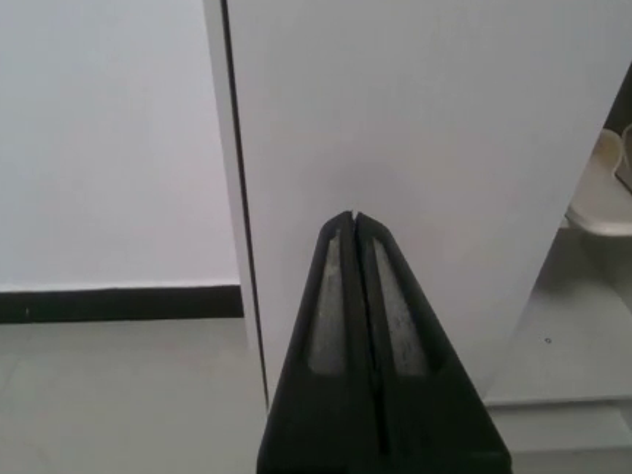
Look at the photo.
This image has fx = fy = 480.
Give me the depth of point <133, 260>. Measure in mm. The depth is 670 millimeters.
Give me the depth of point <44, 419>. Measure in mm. The depth is 620 millimeters.
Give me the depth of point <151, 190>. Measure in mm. The depth is 600 millimeters.
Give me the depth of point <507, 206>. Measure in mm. The depth is 326 millimeters.
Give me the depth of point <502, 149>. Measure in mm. The depth is 296 millimeters.
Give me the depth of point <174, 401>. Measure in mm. The depth is 637 millimeters.
